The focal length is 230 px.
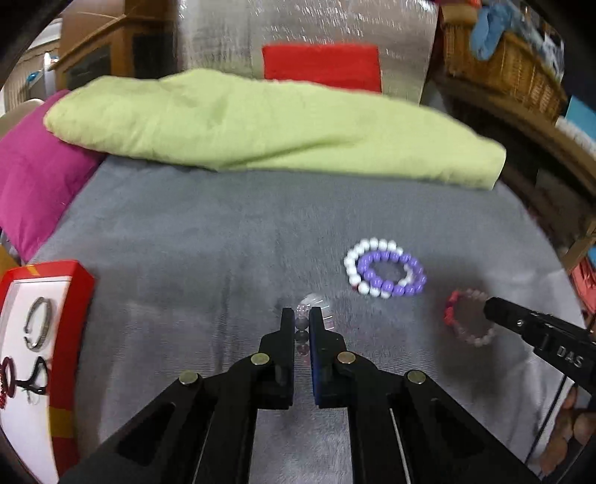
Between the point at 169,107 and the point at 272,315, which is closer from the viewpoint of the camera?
the point at 272,315

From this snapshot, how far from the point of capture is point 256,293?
174 millimetres

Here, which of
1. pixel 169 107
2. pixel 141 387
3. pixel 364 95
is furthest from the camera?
pixel 364 95

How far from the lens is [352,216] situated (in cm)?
24.0

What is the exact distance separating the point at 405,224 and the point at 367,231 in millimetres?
52

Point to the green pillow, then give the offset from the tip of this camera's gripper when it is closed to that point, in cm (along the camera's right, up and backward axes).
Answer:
(261, 123), offset (-4.9, 21.4, -14.0)

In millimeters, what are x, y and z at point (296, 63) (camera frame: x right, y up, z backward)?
(-4, 639, -562)

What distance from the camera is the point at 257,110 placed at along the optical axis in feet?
0.915

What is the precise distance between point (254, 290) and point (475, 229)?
0.985ft

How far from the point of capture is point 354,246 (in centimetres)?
21.1

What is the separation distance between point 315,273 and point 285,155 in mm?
186

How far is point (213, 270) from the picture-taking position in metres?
0.186

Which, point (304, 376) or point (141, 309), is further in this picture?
point (141, 309)

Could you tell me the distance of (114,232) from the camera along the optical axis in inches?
8.05

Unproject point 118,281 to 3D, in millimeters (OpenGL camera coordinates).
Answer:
(-169, -24, -167)

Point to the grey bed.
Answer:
(224, 238)

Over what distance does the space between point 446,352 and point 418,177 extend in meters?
0.272

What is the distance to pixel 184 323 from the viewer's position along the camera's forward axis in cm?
15.3

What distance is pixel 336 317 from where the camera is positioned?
16.3 centimetres

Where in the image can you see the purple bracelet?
(391, 274)
